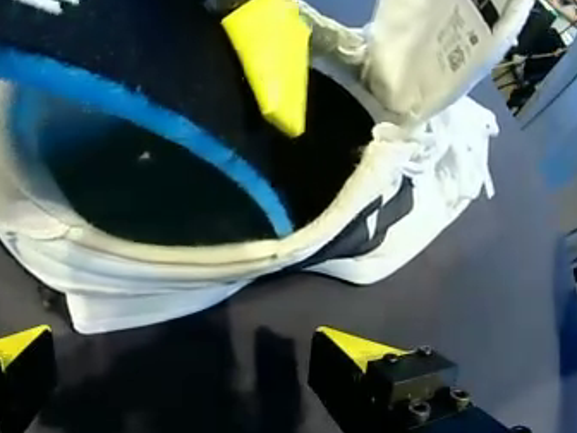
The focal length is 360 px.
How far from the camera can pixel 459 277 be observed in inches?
9.40

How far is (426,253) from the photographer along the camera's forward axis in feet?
0.78

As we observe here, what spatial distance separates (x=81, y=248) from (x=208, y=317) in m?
0.10

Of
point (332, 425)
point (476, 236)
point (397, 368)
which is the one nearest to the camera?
point (397, 368)

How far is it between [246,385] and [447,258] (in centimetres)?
16.0

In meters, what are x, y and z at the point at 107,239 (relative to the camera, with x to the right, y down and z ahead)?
(-0.051, 0.007, 0.093)

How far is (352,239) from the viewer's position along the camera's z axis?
15.3cm

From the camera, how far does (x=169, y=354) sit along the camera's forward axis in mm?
164

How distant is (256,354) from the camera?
0.18 meters

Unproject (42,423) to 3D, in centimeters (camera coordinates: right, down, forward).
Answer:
(-11.2, 10.8, 12.8)

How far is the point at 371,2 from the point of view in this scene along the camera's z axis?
0.35m

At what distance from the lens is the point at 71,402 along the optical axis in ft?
0.45

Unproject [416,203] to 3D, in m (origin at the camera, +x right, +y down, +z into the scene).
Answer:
(0.067, -0.006, 0.180)

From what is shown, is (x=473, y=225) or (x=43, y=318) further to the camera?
(x=473, y=225)

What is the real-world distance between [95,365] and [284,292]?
0.346 ft

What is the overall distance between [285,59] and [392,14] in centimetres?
7.1

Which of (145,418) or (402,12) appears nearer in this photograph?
(402,12)

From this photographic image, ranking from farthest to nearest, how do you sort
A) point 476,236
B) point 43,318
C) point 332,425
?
point 476,236
point 332,425
point 43,318

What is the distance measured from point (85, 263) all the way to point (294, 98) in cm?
7.7

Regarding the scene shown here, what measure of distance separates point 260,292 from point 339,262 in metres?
0.04

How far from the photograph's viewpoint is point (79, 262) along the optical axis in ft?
0.31

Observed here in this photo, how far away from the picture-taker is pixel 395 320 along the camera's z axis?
0.691 feet

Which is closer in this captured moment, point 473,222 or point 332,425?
point 332,425
